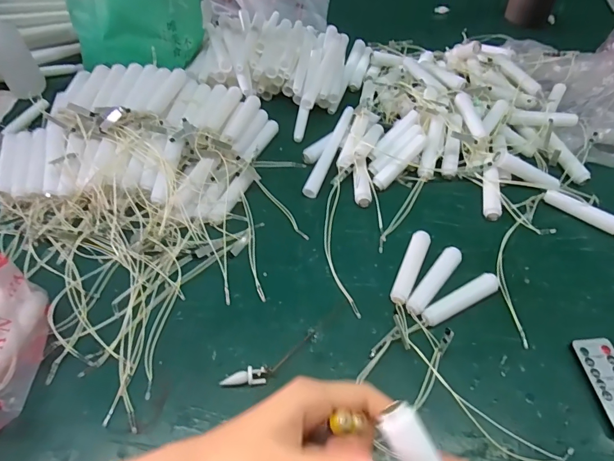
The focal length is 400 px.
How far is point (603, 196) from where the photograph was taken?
0.496 m

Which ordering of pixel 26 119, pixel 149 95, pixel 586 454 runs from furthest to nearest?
pixel 26 119
pixel 149 95
pixel 586 454

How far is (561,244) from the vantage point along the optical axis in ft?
1.488

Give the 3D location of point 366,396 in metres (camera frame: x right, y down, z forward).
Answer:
(0.035, 0.098, 0.236)

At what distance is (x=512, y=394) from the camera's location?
0.350 metres

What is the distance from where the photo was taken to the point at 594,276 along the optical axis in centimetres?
42.7

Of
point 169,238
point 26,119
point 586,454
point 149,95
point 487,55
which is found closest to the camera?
point 586,454

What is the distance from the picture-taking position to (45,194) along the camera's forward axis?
0.450 m

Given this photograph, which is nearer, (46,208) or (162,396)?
(162,396)

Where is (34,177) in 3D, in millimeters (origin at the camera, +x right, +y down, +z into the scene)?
(-303, -59, 460)

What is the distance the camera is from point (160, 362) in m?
0.365

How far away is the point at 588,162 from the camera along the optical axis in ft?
1.768

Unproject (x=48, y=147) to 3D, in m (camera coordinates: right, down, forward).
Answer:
(-0.296, -0.096, 0.472)

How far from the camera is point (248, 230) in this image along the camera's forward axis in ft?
1.499

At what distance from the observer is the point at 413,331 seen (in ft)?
1.230

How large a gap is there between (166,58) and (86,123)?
0.634 feet

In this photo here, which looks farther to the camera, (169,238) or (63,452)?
(169,238)

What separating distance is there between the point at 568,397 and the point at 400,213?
0.790 ft

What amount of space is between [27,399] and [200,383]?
141mm

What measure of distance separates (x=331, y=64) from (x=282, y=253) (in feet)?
1.067

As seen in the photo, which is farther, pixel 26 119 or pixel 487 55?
pixel 487 55

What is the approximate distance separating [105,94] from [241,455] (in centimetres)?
46.5

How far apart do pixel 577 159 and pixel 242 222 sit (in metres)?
0.439
